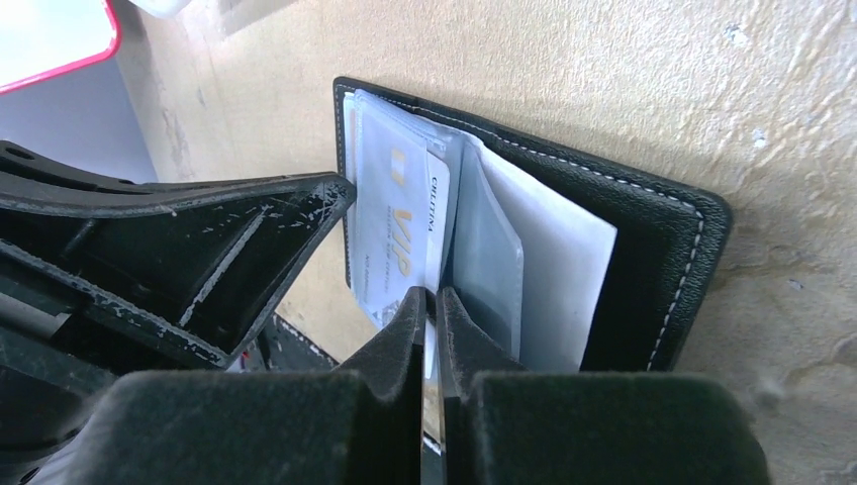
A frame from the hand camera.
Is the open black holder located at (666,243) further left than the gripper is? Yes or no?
No
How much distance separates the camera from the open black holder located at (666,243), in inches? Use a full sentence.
The open black holder located at (666,243) sits 4 inches from the camera.
